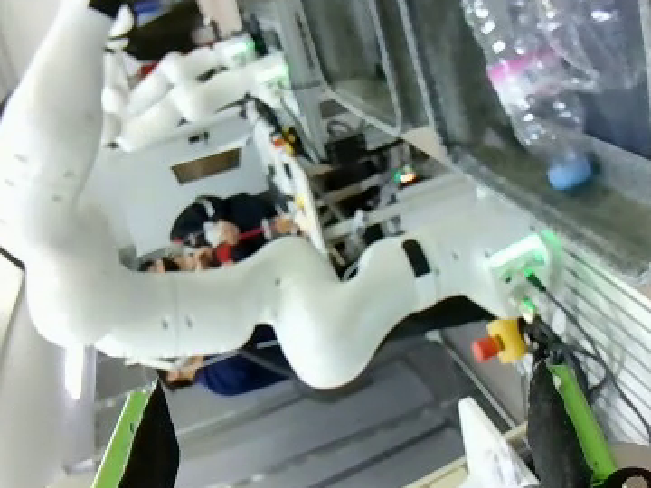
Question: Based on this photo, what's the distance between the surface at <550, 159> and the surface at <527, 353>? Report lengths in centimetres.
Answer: 58.9cm.

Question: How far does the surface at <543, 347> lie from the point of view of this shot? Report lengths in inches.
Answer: 37.9in.

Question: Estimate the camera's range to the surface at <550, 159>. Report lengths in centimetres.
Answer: 51.7cm.

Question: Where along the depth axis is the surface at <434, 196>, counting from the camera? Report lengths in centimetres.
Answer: 267.2cm.

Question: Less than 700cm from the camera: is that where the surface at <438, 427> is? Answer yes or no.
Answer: Yes.

